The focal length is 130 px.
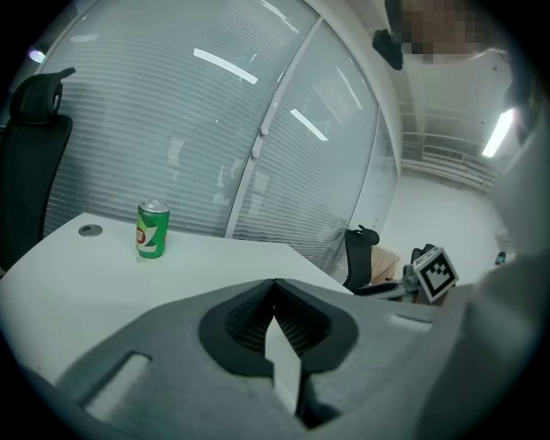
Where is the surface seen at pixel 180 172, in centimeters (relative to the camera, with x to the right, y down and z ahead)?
(-31.1, -14.7, 35.6)

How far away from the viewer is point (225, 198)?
1.543 ft

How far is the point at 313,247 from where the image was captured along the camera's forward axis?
919mm

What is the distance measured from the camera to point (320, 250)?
100.4cm

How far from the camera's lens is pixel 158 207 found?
199mm

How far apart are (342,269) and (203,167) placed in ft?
5.76

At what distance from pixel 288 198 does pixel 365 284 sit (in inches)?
47.31

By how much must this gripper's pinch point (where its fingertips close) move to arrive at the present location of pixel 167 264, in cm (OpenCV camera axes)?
(-23.5, 4.6, 10.7)

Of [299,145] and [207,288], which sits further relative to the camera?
[299,145]

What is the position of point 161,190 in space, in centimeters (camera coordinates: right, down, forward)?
(-37.0, -8.8, 33.9)

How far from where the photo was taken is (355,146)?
0.85 metres

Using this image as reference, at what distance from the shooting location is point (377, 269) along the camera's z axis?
2.02 meters

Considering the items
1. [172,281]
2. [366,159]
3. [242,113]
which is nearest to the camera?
[172,281]

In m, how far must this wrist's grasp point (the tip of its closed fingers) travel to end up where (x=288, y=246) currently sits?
0.52

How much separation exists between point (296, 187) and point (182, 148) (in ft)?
1.68

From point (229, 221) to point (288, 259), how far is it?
0.27 metres

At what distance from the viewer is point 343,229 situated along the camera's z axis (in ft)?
3.67

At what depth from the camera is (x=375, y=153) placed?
3.634ft

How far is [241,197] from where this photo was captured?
0.49 meters

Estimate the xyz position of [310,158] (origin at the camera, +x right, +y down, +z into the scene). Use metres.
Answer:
(0.185, -0.310, 0.636)

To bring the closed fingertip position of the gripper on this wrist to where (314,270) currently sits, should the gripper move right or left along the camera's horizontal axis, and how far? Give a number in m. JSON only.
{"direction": "right", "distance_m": 0.137}

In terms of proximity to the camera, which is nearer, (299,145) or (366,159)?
(299,145)

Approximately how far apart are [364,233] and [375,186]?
2.520 ft

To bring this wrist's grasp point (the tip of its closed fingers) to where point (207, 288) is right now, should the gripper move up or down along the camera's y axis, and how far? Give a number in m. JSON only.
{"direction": "down", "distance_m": 0.082}

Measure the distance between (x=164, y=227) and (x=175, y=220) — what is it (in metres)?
0.22

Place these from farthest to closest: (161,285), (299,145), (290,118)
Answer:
(299,145) > (290,118) > (161,285)
